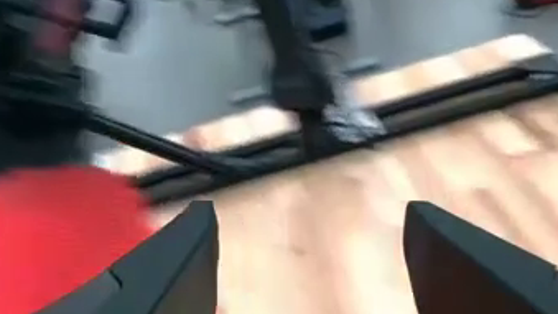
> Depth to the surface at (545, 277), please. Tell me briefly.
The surface at (545, 277) sits about 7.2 cm away.
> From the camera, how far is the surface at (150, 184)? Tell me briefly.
Somewhere near 80.2 cm.
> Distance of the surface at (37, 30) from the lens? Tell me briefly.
Its depth is about 20.8 cm.
